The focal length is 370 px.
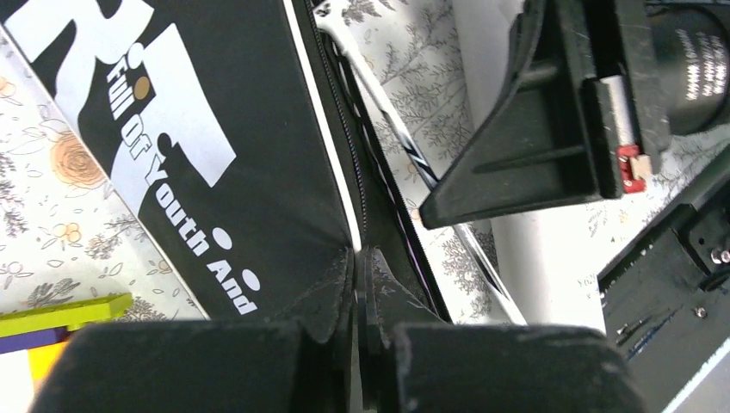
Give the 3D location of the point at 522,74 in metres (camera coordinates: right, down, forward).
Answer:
(0.070, -0.061, 0.165)

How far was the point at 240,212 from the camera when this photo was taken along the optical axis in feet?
0.553

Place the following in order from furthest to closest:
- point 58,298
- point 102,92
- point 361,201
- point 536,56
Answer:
1. point 58,298
2. point 102,92
3. point 536,56
4. point 361,201

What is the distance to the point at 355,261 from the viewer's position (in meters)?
0.125

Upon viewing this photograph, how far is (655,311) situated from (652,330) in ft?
0.059

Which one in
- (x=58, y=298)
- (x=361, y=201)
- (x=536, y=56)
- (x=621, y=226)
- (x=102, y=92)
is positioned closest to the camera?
(x=361, y=201)

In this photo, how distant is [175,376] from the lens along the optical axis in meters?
0.030

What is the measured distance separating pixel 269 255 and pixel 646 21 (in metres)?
0.182

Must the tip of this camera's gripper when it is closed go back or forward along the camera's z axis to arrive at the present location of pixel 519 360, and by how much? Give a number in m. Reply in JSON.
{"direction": "back", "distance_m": 0.118}

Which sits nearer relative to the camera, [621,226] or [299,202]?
[299,202]

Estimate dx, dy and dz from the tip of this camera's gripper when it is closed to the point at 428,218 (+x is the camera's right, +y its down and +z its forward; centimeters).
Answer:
(3.3, -1.5, 3.5)

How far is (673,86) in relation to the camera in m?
0.152

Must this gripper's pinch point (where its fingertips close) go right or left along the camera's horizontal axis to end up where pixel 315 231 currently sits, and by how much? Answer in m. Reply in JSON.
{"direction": "left", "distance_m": 0.018}

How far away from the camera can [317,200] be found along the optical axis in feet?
0.472

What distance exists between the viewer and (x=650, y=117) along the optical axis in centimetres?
14.5

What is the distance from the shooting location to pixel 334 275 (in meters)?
0.107

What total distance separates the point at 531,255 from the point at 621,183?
11.3cm

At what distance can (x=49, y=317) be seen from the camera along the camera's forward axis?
0.224 m

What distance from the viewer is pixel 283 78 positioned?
141 millimetres

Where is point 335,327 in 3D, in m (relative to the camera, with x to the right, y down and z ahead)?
(-0.006, 0.023, 0.071)

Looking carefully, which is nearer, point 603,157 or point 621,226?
point 603,157

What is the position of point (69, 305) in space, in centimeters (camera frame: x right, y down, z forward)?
(-20.1, 6.4, 24.7)

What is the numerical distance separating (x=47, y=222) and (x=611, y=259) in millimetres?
444

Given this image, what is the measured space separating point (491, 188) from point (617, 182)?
0.169 feet

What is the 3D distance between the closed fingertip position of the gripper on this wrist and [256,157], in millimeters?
61

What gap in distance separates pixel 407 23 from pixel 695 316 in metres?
0.366

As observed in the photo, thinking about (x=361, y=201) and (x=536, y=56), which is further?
(x=536, y=56)
